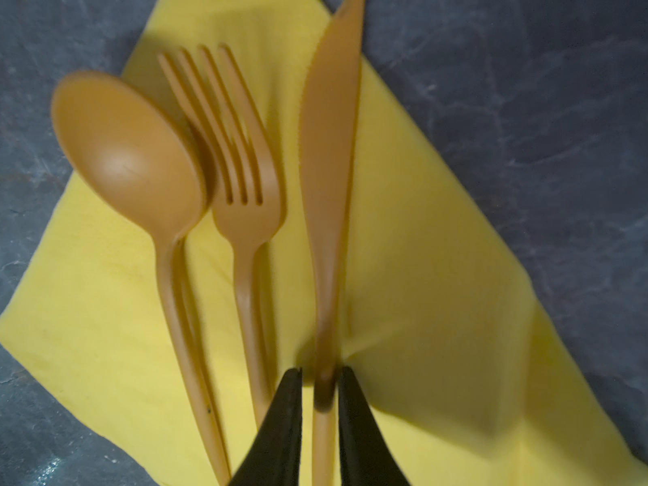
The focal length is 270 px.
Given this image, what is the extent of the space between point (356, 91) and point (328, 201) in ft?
0.09

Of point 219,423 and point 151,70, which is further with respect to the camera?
point 219,423

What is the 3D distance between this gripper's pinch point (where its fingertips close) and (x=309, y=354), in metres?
0.01

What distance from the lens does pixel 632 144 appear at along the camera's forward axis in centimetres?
5.9

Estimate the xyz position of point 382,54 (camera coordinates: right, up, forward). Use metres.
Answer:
(0.014, 0.042, 0.063)

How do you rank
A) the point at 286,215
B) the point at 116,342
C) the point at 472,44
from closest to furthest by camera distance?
1. the point at 472,44
2. the point at 286,215
3. the point at 116,342

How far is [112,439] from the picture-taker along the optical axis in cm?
14.6

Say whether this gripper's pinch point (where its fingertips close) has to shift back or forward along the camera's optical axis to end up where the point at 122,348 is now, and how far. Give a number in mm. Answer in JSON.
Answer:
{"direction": "forward", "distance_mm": 23}

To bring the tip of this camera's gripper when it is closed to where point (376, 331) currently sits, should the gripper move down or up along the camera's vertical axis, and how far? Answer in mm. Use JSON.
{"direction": "up", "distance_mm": 21}

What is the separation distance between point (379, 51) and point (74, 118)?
0.258 ft

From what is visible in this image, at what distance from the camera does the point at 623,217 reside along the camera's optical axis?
0.07 m

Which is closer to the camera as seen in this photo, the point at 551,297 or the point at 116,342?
the point at 551,297

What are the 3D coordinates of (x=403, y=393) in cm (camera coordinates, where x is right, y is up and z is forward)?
(2.7, -4.7, 9.4)

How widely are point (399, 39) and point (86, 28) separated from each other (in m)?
0.09

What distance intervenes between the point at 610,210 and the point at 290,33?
0.09 metres

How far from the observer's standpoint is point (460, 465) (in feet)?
0.32

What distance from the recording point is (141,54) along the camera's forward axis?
0.240ft

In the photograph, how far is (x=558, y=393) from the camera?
82mm

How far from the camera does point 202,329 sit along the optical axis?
0.10m

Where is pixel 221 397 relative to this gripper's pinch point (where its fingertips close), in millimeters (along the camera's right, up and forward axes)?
(-40, -12, 18)

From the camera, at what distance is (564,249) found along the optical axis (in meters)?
0.07

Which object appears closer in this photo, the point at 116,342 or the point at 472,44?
the point at 472,44

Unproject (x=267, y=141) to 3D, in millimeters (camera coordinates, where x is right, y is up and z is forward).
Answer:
(-15, 26, 72)

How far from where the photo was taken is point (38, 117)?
90 millimetres

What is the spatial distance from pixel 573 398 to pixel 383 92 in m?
0.10

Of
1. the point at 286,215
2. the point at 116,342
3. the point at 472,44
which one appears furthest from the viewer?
the point at 116,342

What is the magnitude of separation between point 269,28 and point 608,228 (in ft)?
0.31
